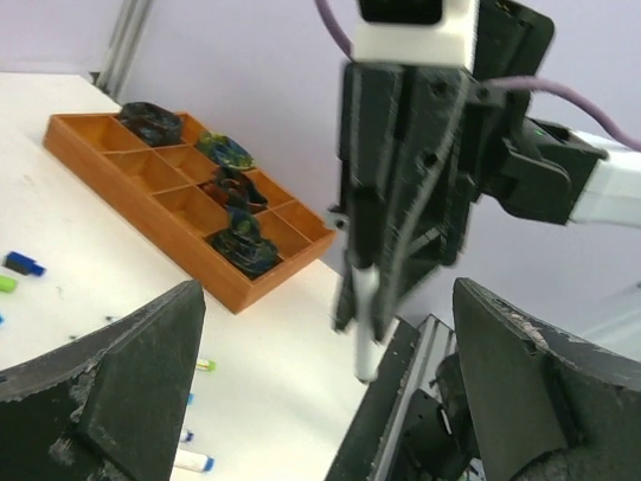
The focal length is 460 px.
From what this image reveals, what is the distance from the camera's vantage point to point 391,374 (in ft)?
2.032

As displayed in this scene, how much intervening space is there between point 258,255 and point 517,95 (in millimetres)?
361

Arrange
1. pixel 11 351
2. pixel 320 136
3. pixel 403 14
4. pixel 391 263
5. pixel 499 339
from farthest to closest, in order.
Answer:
pixel 320 136, pixel 11 351, pixel 403 14, pixel 391 263, pixel 499 339

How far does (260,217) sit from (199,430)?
1.052 feet

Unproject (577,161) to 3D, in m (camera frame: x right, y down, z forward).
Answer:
(0.170, -0.052, 0.298)

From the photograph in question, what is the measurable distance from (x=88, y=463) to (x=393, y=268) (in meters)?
0.135

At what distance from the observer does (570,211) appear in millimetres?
313

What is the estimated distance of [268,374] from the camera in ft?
1.656

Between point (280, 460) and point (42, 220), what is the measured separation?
356 mm

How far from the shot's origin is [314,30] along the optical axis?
2.346ft

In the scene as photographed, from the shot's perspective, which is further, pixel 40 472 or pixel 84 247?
pixel 84 247

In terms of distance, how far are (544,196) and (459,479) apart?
37.3 cm

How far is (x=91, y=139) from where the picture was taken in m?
0.644

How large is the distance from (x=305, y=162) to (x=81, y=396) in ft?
2.374

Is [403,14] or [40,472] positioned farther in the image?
[403,14]

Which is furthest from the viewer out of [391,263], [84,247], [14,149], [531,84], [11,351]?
[14,149]

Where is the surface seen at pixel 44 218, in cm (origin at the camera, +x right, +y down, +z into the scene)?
(-30.3, -2.4, 51.2)

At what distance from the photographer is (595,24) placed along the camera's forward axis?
58.6cm

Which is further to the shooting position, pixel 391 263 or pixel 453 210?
pixel 453 210

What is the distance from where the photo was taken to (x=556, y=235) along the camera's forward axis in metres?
0.688

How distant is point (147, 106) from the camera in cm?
69.6

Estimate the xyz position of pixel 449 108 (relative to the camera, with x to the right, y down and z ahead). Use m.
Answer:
(0.057, -0.058, 0.201)

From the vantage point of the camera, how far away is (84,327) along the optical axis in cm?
43.2
